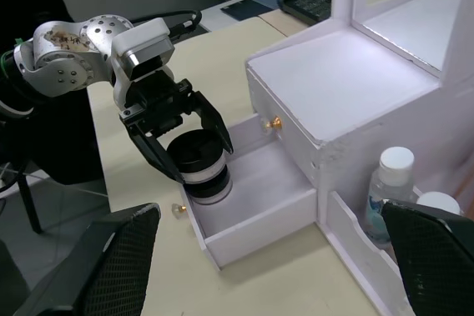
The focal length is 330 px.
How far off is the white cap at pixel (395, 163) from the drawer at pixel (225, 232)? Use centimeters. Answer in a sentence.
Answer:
The estimated distance from the white cap at pixel (395, 163) to the drawer at pixel (225, 232) is 15.0 centimeters.
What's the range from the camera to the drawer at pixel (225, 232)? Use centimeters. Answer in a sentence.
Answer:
The drawer at pixel (225, 232) has a depth from the camera of 29.3 centimeters.
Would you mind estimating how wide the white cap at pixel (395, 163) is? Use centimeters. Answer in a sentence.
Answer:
The white cap at pixel (395, 163) has a width of 2.2 centimeters.
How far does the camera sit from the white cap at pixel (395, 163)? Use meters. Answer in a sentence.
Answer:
Measured from the camera, the white cap at pixel (395, 163) is 0.233 meters away.
